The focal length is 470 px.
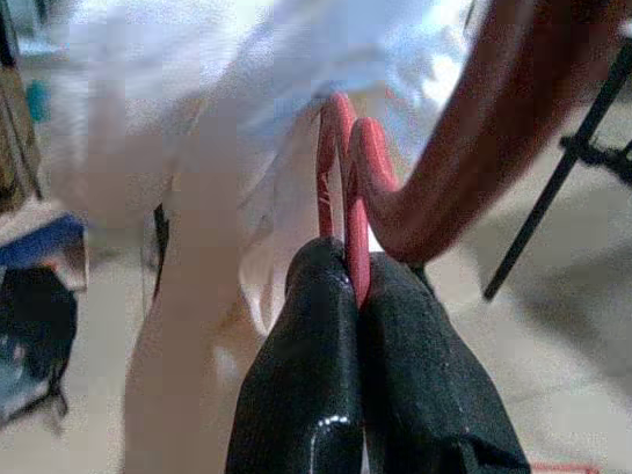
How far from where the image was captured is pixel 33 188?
39.74 inches

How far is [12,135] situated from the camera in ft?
3.088

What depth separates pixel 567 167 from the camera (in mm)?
928

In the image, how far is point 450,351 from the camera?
64 mm

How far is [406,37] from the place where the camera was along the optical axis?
0.354ft

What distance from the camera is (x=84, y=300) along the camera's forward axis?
101.6 cm

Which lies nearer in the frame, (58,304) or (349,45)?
(349,45)

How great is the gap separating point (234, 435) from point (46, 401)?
96.1cm

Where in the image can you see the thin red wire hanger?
(346, 170)

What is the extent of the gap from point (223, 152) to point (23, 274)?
961 millimetres

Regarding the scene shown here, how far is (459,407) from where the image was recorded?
0.057m

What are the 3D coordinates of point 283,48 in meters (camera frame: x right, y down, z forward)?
(-0.007, -0.043, 0.106)

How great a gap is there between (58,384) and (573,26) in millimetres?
962

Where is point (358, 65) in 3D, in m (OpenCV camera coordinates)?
(0.010, -0.041, 0.110)

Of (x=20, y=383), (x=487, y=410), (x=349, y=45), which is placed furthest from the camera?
(x=20, y=383)

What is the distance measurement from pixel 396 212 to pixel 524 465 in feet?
0.115

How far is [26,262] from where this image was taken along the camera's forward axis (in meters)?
1.005

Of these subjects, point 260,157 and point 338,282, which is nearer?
point 338,282
